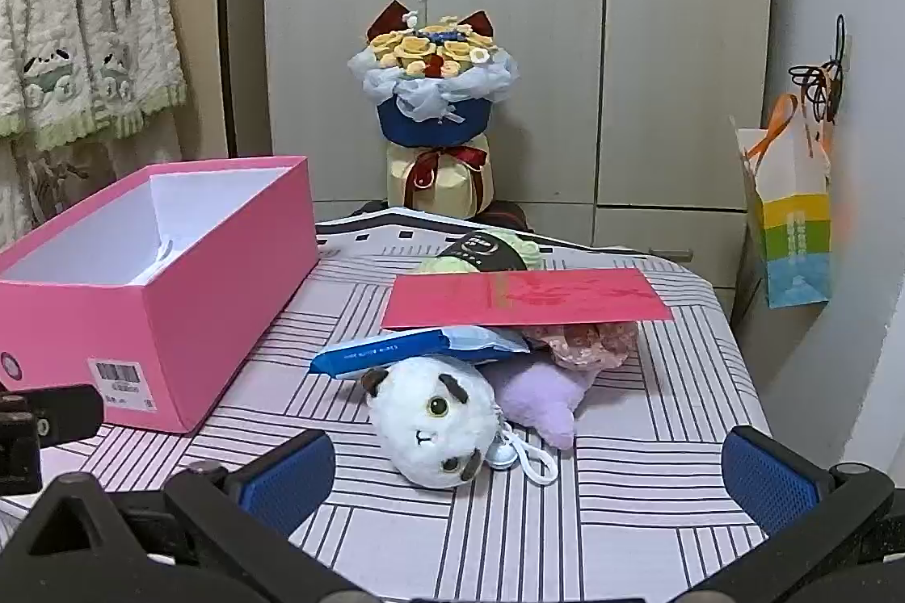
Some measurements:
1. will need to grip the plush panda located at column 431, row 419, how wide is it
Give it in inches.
2.7
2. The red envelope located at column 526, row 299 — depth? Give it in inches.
15.2
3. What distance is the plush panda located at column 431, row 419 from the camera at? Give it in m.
0.303
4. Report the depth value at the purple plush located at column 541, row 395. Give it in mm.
368
